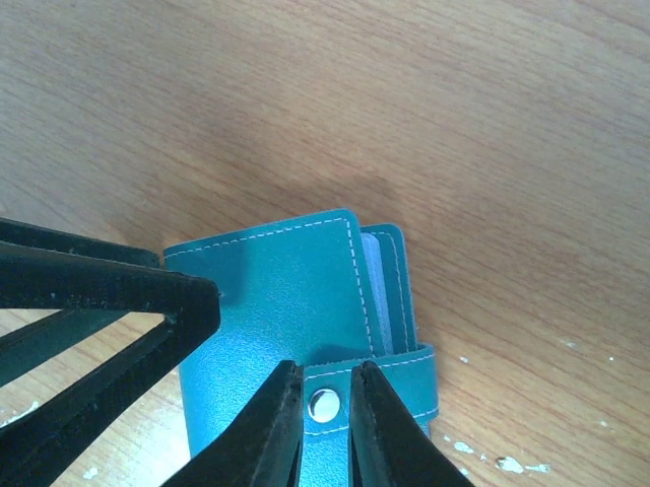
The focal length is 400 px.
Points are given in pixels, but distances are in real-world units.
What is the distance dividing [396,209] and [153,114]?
0.329 ft

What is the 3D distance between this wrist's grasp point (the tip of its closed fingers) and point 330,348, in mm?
24

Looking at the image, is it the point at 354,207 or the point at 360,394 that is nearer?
the point at 360,394

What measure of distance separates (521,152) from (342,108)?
63 millimetres

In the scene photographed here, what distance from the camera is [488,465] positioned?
0.432 ft

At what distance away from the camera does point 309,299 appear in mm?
121

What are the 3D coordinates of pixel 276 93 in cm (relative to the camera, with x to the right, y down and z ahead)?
(-1.8, -5.5, 14.7)

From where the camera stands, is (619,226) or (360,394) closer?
(360,394)

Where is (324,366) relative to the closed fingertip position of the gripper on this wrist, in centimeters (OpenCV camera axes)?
(-0.2, 0.3, 1.9)

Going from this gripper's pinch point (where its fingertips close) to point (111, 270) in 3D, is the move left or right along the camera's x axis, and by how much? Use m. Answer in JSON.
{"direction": "left", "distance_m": 0.050}

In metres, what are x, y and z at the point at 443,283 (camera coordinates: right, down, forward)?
(0.041, 0.014, 0.136)

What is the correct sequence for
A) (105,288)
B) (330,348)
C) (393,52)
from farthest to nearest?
(393,52)
(330,348)
(105,288)

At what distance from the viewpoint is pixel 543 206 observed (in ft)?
0.433

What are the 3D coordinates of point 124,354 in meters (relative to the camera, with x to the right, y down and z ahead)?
(-0.049, 0.028, 0.097)

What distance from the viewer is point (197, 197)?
15.0 cm

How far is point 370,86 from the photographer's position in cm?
14.2

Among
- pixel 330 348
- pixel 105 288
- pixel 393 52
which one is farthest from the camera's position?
pixel 393 52

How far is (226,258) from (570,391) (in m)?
0.120

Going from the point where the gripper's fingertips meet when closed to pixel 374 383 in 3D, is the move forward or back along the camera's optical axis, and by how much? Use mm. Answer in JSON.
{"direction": "back", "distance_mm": 17}

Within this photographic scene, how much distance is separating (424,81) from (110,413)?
0.137 meters

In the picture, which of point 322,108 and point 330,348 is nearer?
point 330,348

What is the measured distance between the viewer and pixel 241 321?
0.123 meters

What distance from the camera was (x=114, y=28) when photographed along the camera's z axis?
0.518 ft

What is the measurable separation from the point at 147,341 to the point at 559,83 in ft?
0.493

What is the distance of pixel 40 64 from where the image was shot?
0.532 ft

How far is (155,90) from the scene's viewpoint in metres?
0.154
